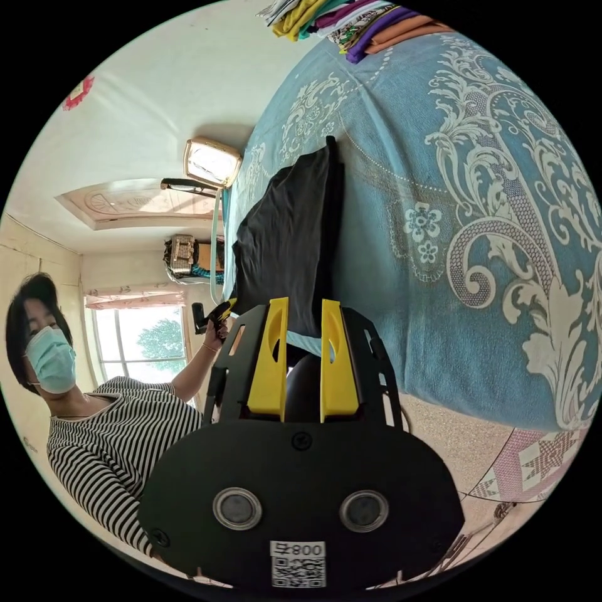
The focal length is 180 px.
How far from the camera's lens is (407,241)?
175 millimetres

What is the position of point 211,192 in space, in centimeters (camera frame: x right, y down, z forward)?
(-97.4, -118.9, 149.1)

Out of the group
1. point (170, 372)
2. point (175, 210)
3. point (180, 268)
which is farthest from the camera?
point (170, 372)

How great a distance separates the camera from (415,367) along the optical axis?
0.161 m

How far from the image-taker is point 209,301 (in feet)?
11.689

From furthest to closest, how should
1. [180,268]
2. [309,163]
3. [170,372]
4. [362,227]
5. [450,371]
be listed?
[170,372] → [180,268] → [309,163] → [362,227] → [450,371]

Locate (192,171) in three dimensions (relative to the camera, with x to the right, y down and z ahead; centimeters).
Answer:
(-90.7, -109.3, 101.5)

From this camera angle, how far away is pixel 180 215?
2060 millimetres

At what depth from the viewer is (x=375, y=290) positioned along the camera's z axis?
8.38 inches

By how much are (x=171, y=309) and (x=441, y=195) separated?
4.477 meters

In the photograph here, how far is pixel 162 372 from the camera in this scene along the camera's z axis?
331.9 centimetres

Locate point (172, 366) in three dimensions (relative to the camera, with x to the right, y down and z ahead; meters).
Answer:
(-3.225, 1.520, 3.461)

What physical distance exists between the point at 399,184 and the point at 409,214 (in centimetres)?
4.7

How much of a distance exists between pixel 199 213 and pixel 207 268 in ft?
3.324

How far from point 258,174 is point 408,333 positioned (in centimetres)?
86.3

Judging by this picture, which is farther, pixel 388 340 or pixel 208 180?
pixel 208 180

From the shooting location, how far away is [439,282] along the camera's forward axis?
0.144 m

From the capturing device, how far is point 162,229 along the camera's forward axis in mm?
2126

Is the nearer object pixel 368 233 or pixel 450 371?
pixel 450 371

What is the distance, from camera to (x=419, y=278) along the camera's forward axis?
163 mm

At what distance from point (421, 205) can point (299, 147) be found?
1.377 feet

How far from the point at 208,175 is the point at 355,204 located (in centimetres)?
153.4

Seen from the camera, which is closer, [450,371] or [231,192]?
[450,371]
